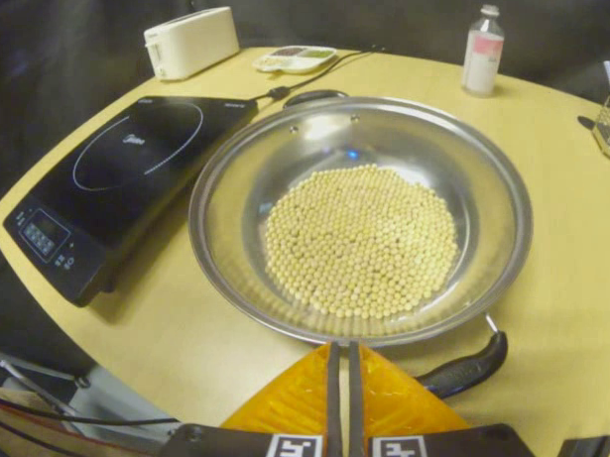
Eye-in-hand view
Q1. Estimate, in the real 3D scene, the distance from point [323, 72] to the flat black induction cooktop seen at [131, 162]. Tell me briefly.
A1. approx 0.43 metres

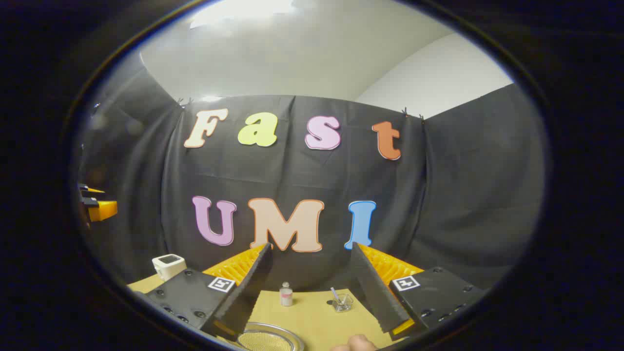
Q2. Estimate, in the real 3D scene, the distance from point [347, 62] to point [294, 73]. Tell me briefly.
A2. approx 0.84 metres

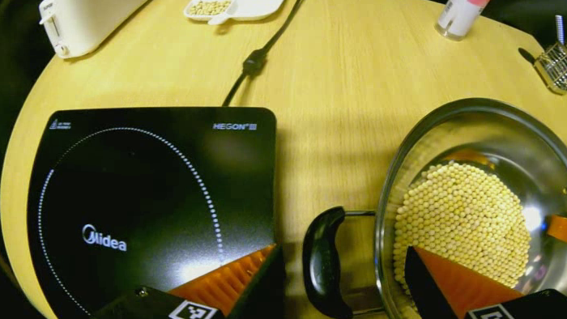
Q3. Estimate, in the real 3D scene, the distance from the wooden table seen at [347, 75] to the induction cooktop seen at [145, 197]. Tell me briefly.
A3. approx 0.26 metres

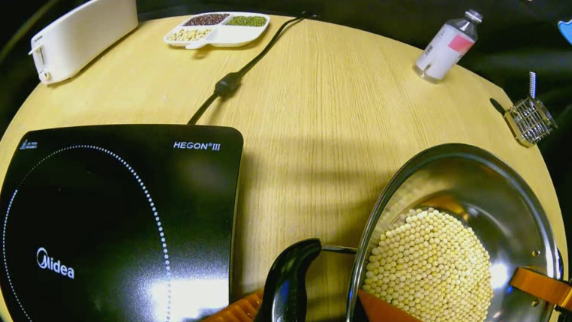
Q4. Estimate, in the real 3D scene, the distance from the bottle seen at [445, 48] to point [144, 302]. Tell me briefly.
A4. approx 0.51 metres

